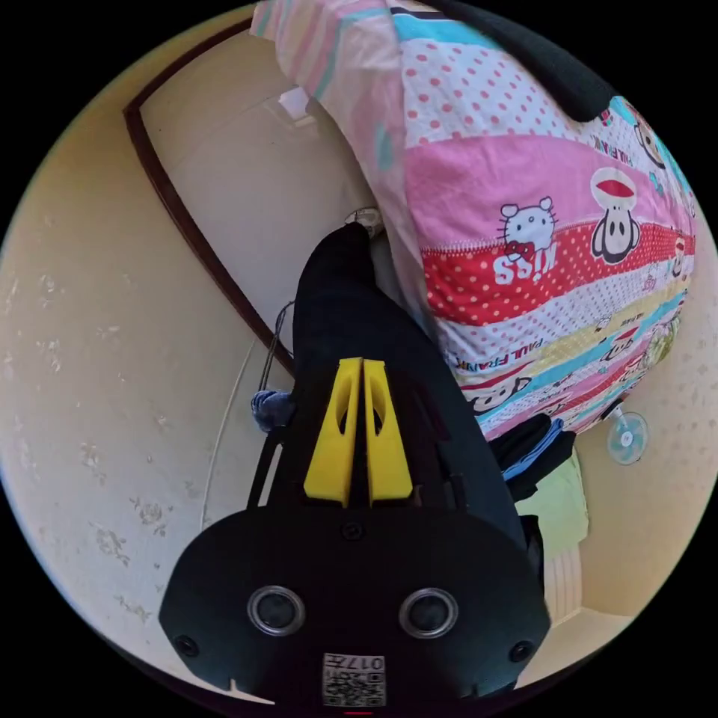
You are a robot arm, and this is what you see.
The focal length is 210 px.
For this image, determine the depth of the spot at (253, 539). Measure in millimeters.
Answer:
Approximately 40 mm.
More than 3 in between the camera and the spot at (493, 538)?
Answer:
no
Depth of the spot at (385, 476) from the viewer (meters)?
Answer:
Its depth is about 0.066 m.
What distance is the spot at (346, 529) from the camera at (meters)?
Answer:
I'd estimate 0.047 m.
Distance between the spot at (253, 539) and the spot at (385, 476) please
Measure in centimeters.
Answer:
4.6 cm
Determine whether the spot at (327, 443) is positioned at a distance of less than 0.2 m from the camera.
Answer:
yes
